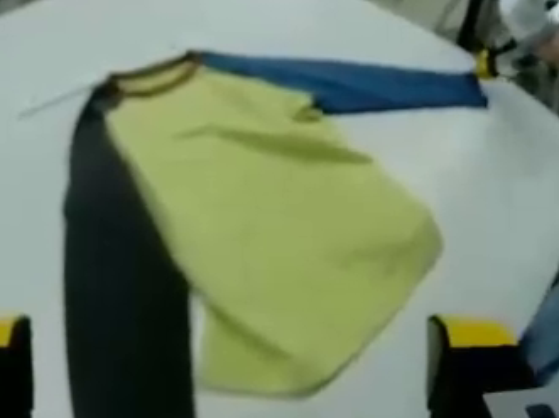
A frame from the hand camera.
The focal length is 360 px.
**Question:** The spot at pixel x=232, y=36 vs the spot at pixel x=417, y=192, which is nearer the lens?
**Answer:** The spot at pixel x=417, y=192.

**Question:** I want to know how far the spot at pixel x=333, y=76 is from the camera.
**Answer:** 18.7 inches.

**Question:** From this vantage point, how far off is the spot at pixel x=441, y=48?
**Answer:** 23.1 inches.

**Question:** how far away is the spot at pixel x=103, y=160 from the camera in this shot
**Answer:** 13.2 inches.

